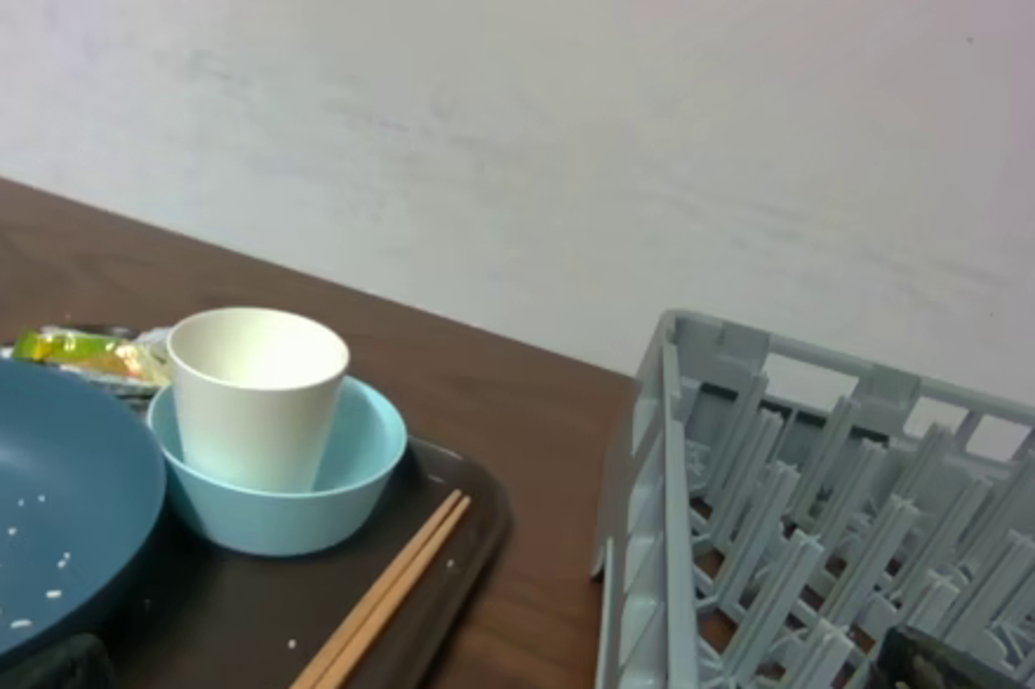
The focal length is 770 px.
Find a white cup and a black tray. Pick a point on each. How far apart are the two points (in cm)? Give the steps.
White cup: at (257, 356), depth ≈ 34.9 cm
Black tray: at (219, 626), depth ≈ 30.7 cm
Gap in the image plane ≈ 11.2 cm
Depth gap = 34.9 − 30.7 = 4.2 cm
Distance = √(gap in the image plane² + depth gap²) = √(11.2² + 4.2²) = 12.0 cm
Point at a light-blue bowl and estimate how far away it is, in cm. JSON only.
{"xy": [252, 520], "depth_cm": 33.0}
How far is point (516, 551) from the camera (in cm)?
39.5
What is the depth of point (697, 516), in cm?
43.7
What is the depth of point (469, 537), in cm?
39.2
